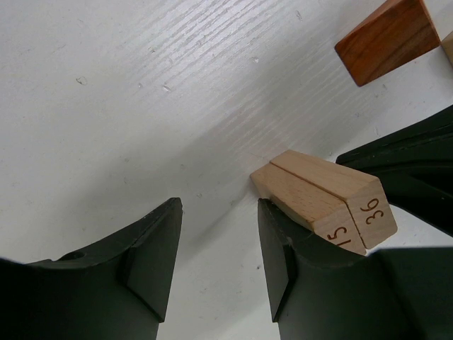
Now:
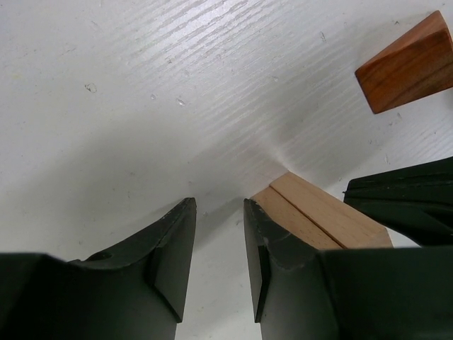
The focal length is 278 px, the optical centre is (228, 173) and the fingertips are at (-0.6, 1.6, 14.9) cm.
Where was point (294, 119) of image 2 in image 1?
[278, 97]
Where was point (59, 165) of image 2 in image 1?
[58, 156]
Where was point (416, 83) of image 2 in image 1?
[395, 51]
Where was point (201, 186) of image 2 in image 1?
[193, 168]
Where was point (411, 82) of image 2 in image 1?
[390, 50]
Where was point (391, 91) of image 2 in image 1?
[371, 61]
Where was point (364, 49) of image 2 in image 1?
[342, 23]
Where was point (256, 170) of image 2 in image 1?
[246, 149]
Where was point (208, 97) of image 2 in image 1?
[192, 82]
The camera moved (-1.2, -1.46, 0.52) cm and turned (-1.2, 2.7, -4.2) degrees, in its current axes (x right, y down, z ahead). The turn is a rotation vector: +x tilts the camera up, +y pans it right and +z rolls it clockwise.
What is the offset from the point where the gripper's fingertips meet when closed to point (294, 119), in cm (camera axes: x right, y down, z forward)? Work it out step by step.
In image 1: (278, 97)
Lens distortion: small
With the camera's turn undone = (278, 97) rotated by (1.2, -2.7, 4.2) degrees = (270, 95)
Parallax in x = 270 - 294 = -24 px
Pixels from centre = 270 - 228 = 42 px
Depth = (focal length * move right - pixels from centre * move ahead) / parallax = (278 * (-1.2) - 42 * 0.52) / (-24) = (-333.6 - 21.84) / (-24) = -355.44 / (-24) = 14.8 cm
Right of the camera = (x - centre x) * depth / focal length = (294 - 228) * 14.8 / 278 = 3.5 cm
Down from the camera = (y - centre y) * depth / focal length = (119 - 173) * 14.8 / 278 = -2.9 cm
Offset = (right, down, depth) - fingertips = (3.5, -2.9, 14.8) - (-0.6, 1.6, 14.9) = (4.1, -4.5, -0.1) cm
Between the fingers? no
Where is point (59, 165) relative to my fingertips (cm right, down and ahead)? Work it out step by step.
In image 1: (58, 156)
Lens distortion: small
With the camera's turn undone = (58, 156) rotated by (1.2, -2.7, 4.2) degrees = (41, 136)
Parallax in y = 136 - 165 = -29 px
Pixels from centre = 136 - 173 = -37 px
Depth = (focal length * move down - pixels from centre * move ahead) / parallax = (278 * (-1.46) - (-37) * 0.52) / (-29) = (-405.88 - (-19.24)) / (-29) = -386.64 / (-29) = 13.3 cm
Right of the camera = (x - centre x) * depth / focal length = (59 - 228) * 13.3 / 278 = -8.1 cm
Down from the camera = (y - centre y) * depth / focal length = (165 - 173) * 13.3 / 278 = -0.4 cm
Offset = (right, down, depth) - fingertips = (-8.1, -0.4, 13.3) - (-0.6, 1.6, 14.9) = (-7.5, -2.0, -1.6) cm
Between the fingers? no
